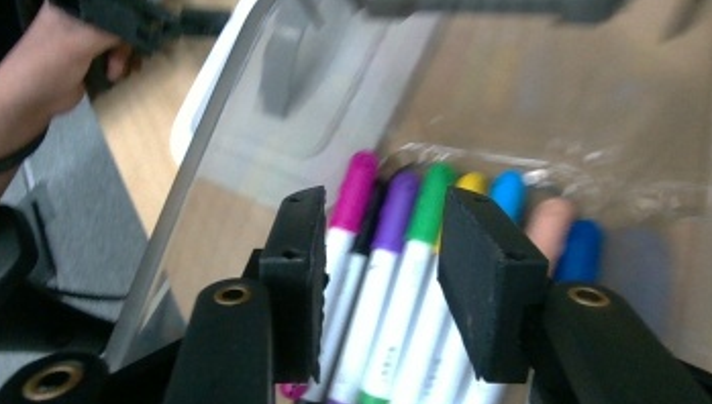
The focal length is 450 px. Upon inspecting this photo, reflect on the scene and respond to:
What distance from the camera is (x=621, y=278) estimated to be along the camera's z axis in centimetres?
21.7

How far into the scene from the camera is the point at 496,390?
8.13 inches

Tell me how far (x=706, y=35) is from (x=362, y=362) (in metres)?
0.188

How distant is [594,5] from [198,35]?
29.6 cm

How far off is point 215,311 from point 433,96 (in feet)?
0.718

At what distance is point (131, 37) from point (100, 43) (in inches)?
1.63

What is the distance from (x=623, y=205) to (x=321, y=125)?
18.1 centimetres

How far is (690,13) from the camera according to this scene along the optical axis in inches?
5.07

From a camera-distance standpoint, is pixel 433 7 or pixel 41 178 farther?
pixel 41 178

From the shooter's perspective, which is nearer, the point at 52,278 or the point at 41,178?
the point at 52,278

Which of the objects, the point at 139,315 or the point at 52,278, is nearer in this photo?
the point at 139,315

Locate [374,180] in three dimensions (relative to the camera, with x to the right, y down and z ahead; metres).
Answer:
(0.010, -0.012, 0.260)

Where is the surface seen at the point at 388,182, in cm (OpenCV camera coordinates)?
(1.9, -1.2, 26.6)

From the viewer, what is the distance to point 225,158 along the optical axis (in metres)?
0.173

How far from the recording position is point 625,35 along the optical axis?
152mm

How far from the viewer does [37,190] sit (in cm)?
139.0

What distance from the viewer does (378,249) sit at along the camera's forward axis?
241mm

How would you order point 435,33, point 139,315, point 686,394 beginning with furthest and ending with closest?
point 435,33 > point 139,315 > point 686,394

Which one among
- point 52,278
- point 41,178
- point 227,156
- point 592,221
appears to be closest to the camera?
point 227,156

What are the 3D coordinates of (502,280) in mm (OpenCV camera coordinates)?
(24, 13, 74)

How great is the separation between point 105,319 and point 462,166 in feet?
1.671

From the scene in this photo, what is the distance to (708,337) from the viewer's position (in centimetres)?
19.9

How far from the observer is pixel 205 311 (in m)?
0.065
